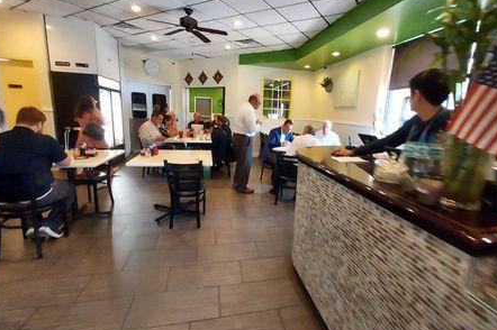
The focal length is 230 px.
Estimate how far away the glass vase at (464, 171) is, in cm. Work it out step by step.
Edges: (463, 141), (464, 208)
Actual span ≈ 23.3 cm
Span in pixels = sqrt((464 - 463)^2 + (208 - 141)^2) = 67 px
Distance from the camera = focal length * actual span / span in pixels = 230 * 23.3 / 67 = 80.0 cm
